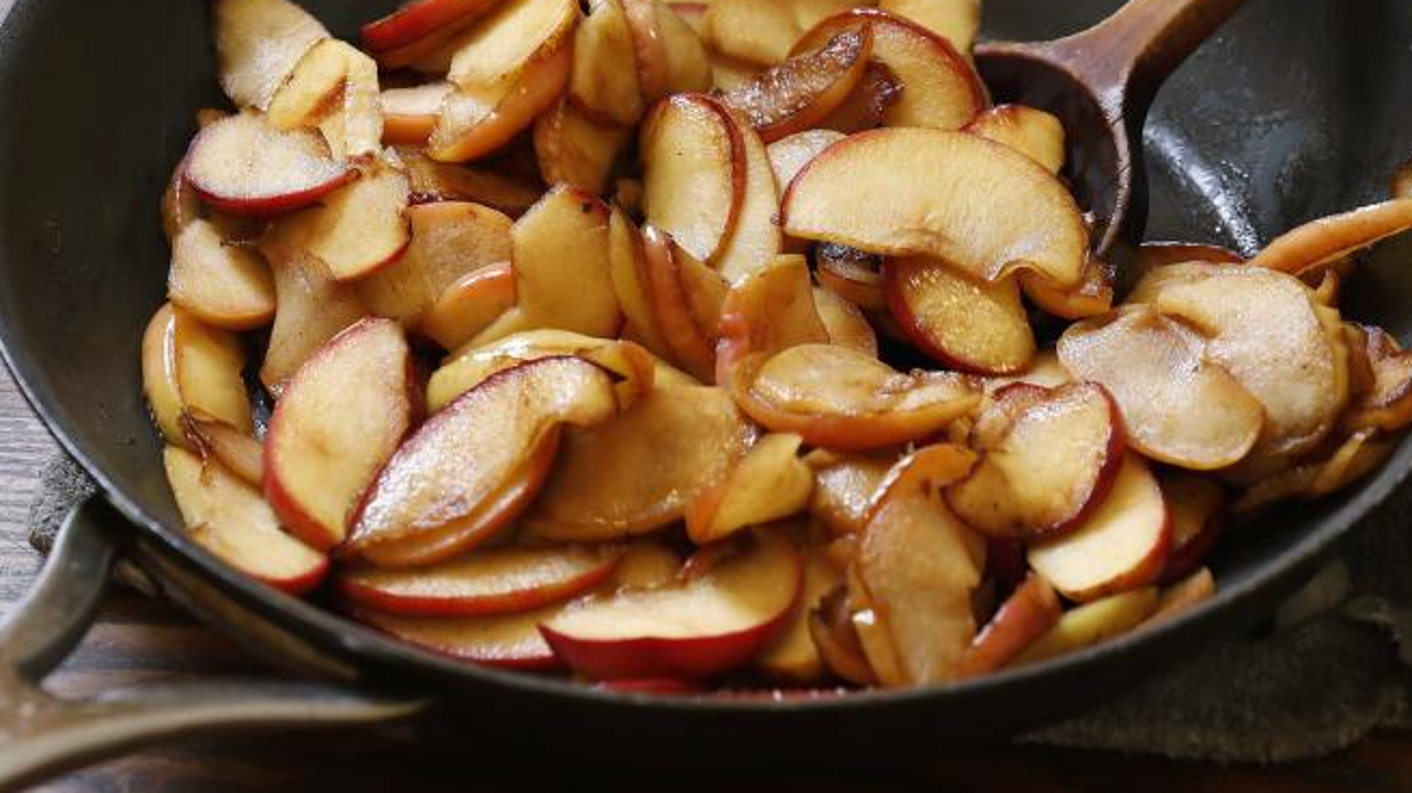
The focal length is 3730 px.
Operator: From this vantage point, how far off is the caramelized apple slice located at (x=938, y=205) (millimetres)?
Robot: It's 747 millimetres away.
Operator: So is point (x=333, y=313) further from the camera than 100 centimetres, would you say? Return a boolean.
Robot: false
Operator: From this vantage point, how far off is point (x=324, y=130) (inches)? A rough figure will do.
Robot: Maybe 30 inches.
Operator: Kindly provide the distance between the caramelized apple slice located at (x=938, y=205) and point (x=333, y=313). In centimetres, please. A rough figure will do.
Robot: I'd say 12 centimetres.
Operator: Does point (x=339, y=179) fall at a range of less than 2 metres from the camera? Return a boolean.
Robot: true
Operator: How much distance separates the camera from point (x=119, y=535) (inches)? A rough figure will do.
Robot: It's roughly 26 inches from the lens.
